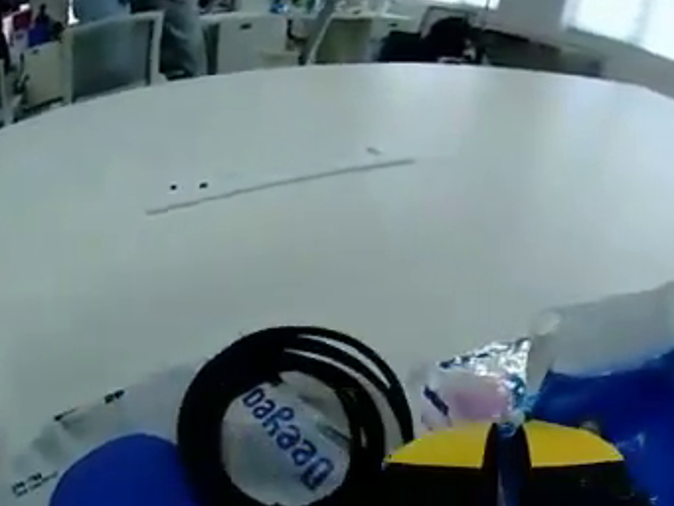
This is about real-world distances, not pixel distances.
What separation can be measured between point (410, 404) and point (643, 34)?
268.3 cm

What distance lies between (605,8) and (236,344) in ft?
9.43

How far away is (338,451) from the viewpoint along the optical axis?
16.5 centimetres

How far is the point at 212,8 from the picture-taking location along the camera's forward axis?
4.59 m

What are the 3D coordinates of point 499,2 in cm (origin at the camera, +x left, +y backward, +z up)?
(-107.2, -261.3, 192.0)

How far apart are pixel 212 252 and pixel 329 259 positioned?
9.4cm

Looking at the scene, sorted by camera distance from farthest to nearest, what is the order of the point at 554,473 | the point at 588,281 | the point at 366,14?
the point at 366,14 > the point at 588,281 > the point at 554,473

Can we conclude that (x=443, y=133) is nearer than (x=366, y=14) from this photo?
Yes

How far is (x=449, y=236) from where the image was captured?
33.3 centimetres

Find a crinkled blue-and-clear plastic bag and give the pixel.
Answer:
[637,388]

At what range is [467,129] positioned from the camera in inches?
22.41

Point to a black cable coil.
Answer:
(295, 396)

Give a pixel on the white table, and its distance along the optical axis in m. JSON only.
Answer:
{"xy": [414, 216], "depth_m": 0.358}

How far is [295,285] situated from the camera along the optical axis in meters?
0.28

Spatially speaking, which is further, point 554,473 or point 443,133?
point 443,133

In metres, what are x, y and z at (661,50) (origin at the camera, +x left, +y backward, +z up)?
(-1.756, -1.676, 1.228)

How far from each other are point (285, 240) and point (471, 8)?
3484 mm

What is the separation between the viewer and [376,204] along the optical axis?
14.85 inches

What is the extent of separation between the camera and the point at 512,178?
1.406ft

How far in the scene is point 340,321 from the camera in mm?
256
